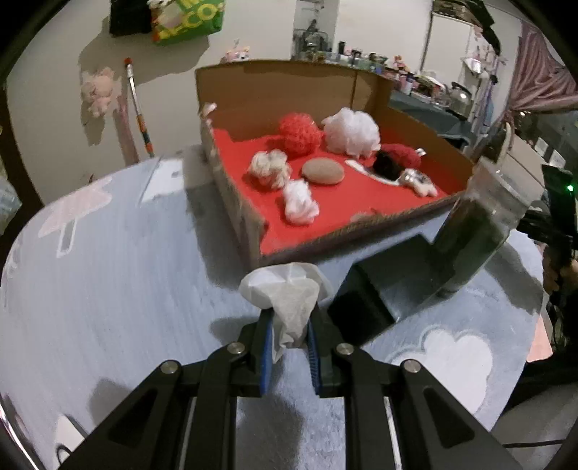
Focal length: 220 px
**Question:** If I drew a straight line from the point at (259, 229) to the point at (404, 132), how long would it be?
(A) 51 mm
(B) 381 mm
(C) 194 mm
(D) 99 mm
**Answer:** B

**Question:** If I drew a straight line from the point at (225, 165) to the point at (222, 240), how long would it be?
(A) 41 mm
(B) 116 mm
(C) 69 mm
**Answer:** C

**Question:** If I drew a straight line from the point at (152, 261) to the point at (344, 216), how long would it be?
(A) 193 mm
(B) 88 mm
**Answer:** A

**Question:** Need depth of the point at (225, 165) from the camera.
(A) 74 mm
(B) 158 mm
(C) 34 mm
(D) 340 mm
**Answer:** B

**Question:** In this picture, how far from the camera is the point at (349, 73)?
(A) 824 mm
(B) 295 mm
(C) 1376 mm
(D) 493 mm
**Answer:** B

